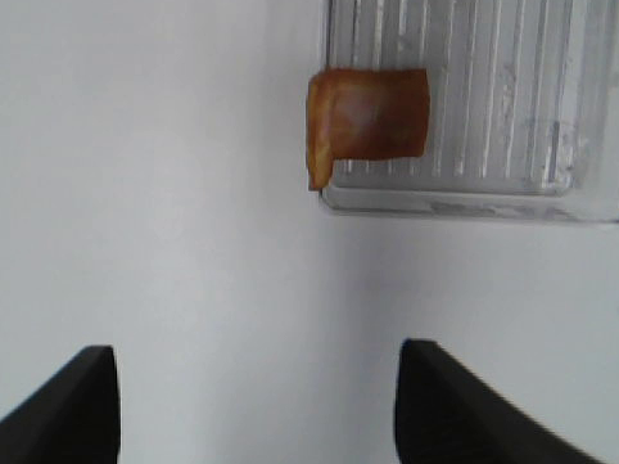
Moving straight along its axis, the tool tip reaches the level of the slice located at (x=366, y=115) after 8.1 in.
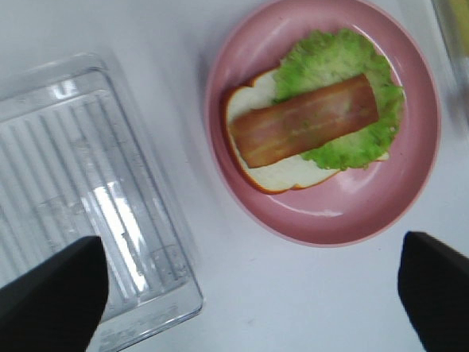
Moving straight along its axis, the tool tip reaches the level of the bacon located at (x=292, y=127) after 7.9 in.
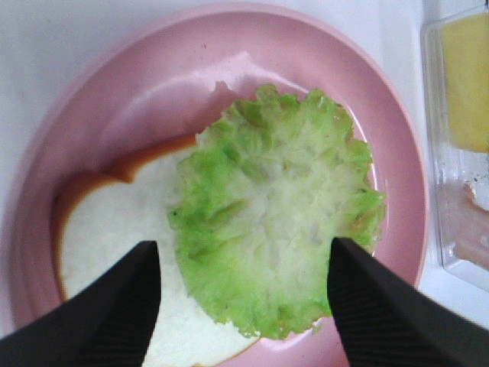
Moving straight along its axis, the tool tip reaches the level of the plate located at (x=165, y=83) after 2.4 in.
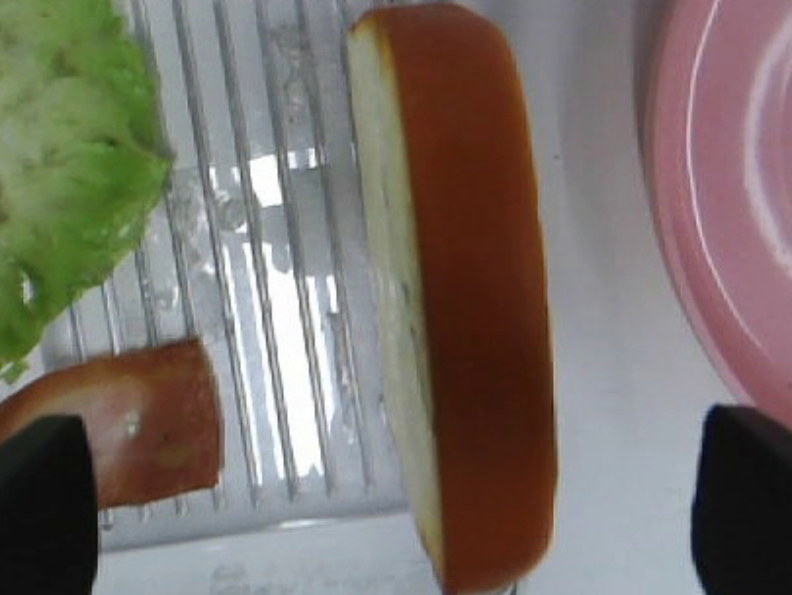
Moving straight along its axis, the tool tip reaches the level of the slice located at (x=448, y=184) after 1.0 in.
